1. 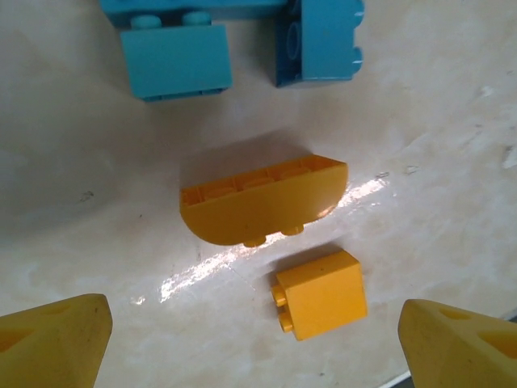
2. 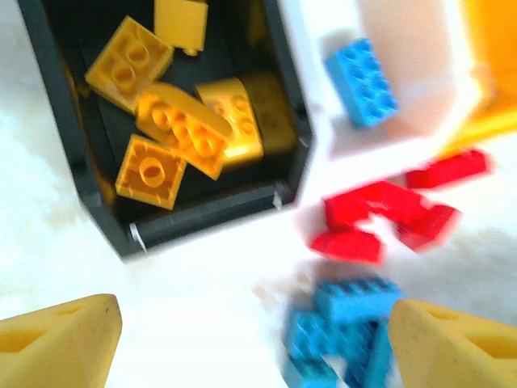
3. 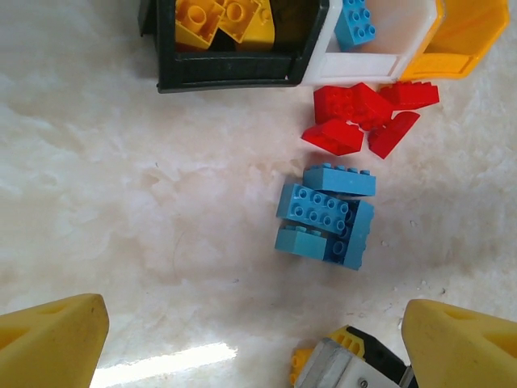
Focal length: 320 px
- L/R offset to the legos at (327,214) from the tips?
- right by 0.066 m
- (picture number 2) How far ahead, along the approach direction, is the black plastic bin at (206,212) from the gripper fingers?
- roughly 0.101 m
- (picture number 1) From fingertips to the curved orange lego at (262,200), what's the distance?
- roughly 0.039 m
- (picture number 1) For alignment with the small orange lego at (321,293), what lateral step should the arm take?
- right by 0.031 m
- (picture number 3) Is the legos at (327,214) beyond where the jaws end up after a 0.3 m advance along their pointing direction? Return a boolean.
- false
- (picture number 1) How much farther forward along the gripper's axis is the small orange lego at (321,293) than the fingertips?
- roughly 0.045 m
